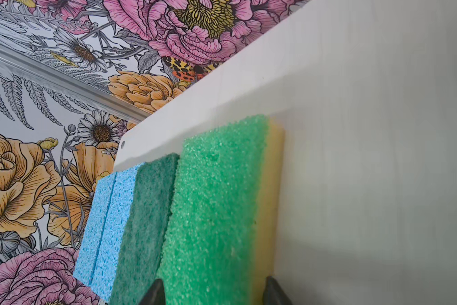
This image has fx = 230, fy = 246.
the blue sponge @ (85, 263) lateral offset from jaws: left 0.152 m
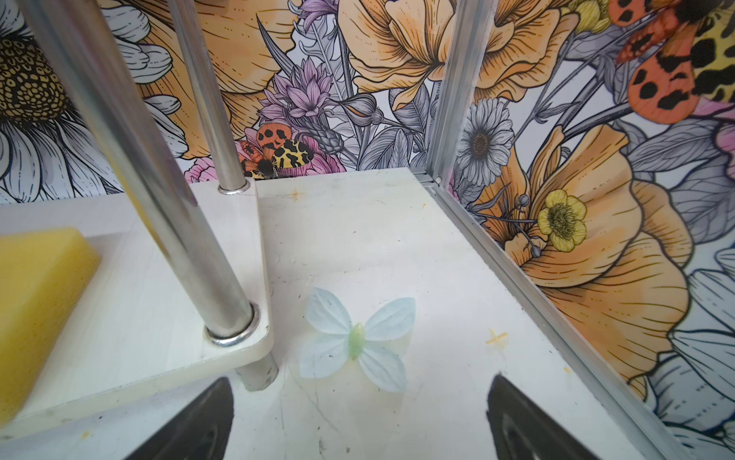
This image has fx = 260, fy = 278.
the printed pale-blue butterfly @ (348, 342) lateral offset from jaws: left 0.012 m
